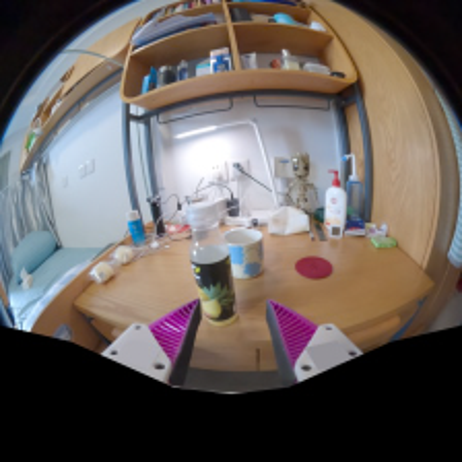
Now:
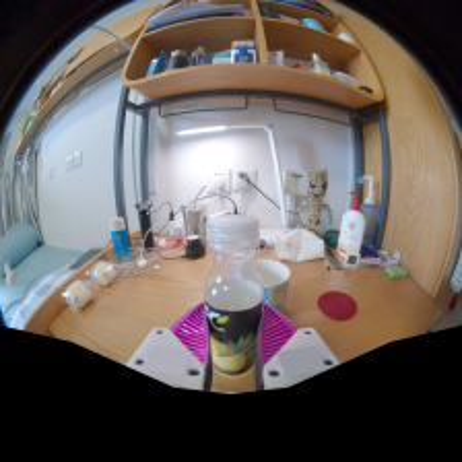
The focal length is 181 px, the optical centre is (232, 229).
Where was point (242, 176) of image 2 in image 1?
[235, 166]
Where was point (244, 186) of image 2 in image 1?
[238, 175]
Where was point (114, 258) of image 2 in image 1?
[132, 244]
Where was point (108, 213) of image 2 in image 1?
[123, 210]
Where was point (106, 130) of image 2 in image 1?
[113, 139]
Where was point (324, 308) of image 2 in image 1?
[300, 269]
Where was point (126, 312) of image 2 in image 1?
[142, 280]
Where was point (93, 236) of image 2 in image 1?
[111, 232]
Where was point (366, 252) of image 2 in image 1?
[352, 224]
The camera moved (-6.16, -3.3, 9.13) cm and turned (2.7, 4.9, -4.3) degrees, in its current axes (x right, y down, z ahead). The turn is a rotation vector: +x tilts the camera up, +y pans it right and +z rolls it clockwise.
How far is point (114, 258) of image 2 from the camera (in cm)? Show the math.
Same point in image 1: (132, 244)
Lens distortion: too large to triangulate
Depth by eye ≈ 42.7 cm
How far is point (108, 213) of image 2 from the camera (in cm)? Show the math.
Same point in image 1: (123, 210)
Lens distortion: too large to triangulate
Depth by eye ≈ 73.2 cm
